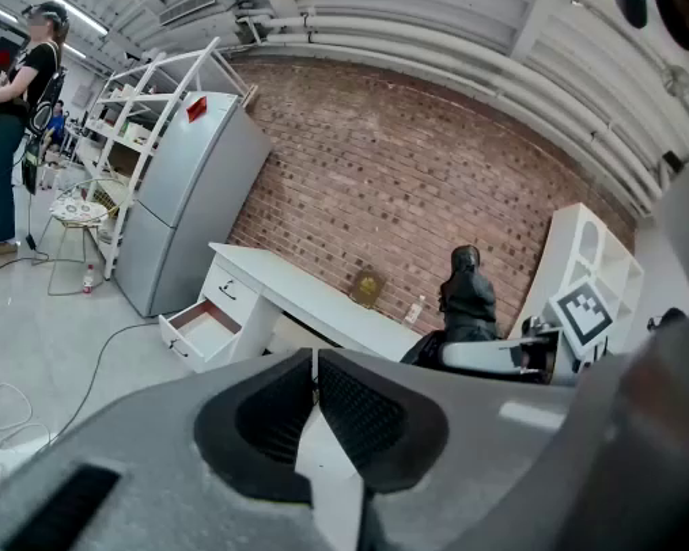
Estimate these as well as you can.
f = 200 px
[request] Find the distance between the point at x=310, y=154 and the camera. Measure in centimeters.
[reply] approx. 136.5 cm
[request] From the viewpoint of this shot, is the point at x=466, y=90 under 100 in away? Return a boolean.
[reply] true
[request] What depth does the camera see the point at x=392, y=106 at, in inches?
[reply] approx. 49.8 in
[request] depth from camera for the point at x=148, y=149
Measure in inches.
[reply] approx. 32.5 in
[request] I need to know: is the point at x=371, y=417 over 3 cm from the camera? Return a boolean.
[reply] true
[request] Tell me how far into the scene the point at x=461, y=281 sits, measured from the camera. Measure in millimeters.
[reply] approx. 248 mm
